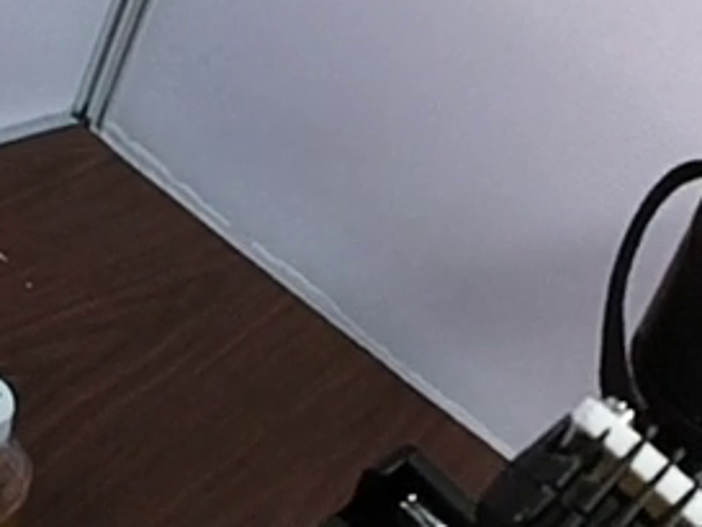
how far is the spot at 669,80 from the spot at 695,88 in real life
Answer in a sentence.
The spot at 669,80 lies at a distance from the spot at 695,88 of about 0.9 inches.
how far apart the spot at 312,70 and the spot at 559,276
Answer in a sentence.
The 3D distance between the spot at 312,70 and the spot at 559,276 comes to 11.7 inches.
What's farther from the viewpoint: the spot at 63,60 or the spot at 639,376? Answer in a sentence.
In this photo, of the spot at 63,60 and the spot at 639,376, the more distant one is the spot at 63,60.
